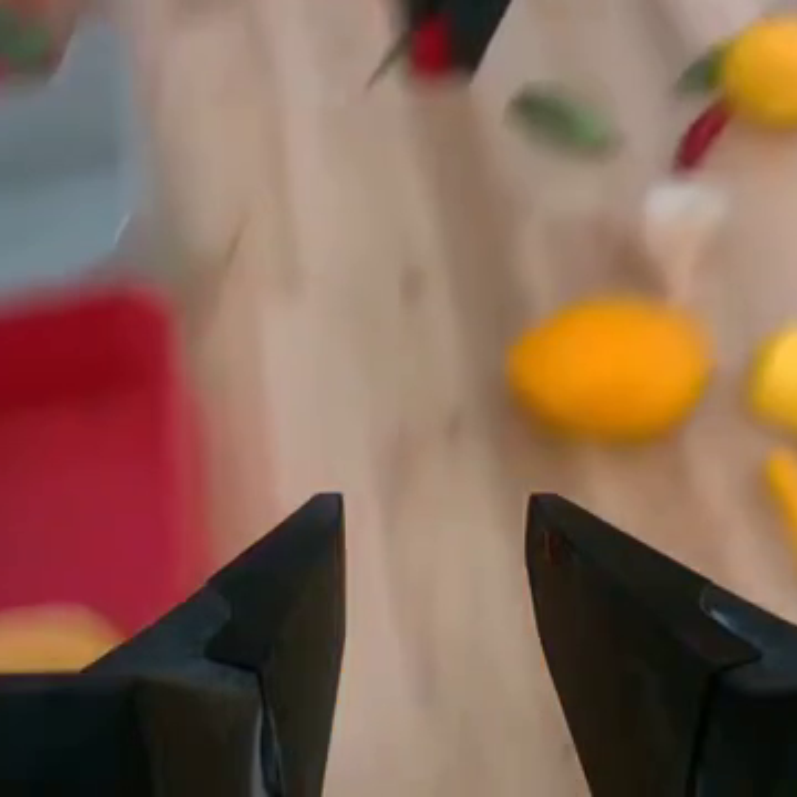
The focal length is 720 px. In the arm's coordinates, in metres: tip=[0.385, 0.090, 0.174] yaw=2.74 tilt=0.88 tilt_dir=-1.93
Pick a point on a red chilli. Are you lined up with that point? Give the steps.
Red chilli: at (709, 122)
Going straight down, the gripper lands at: (430, 699)
Offset right in the picture ≈ 0.158 m
Offset up in the picture ≈ 0.273 m
Picture right, in the arm's axes = (cos(yaw), sin(yaw)) = (cos(2.74), sin(2.74)) = (-0.920, 0.391)
Picture up, in the arm's axes = (-sin(yaw), cos(yaw)) = (-0.391, -0.920)
Move = offset right · picture right + offset up · picture up = 0.158 · (-0.920, 0.391) + 0.273 · (-0.391, -0.920) = (-0.252, -0.189) m
New position = tip + move = (0.385, 0.090) + (-0.252, -0.189) = (0.133, -0.099) m
Length of the move = √((-0.252)² + (-0.189)²) = 0.315 m
Lined up (within 0.02 m)? 0.315 ≥ 0.02, so no
